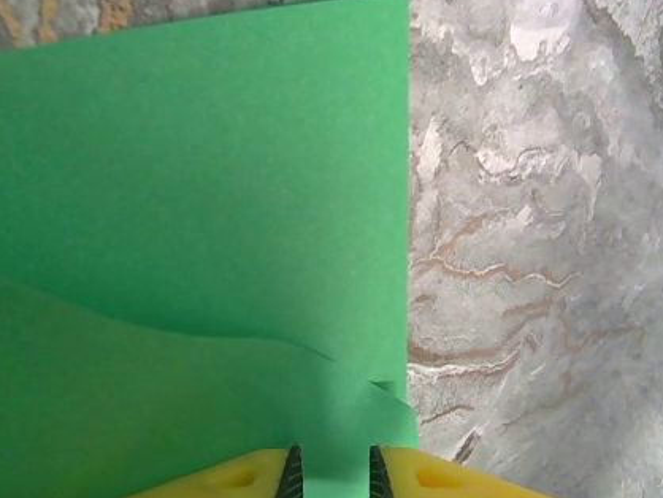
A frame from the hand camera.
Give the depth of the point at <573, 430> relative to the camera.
Approximately 180 mm.

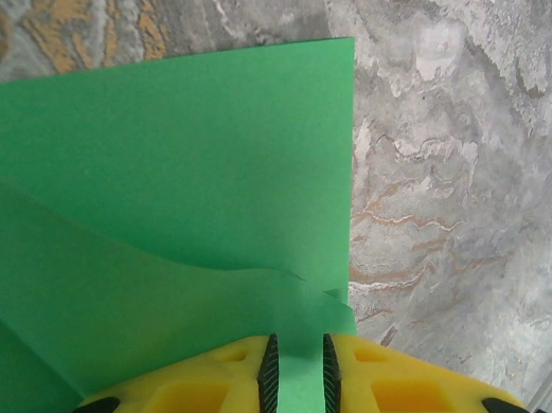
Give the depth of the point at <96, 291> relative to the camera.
Approximately 62 mm.

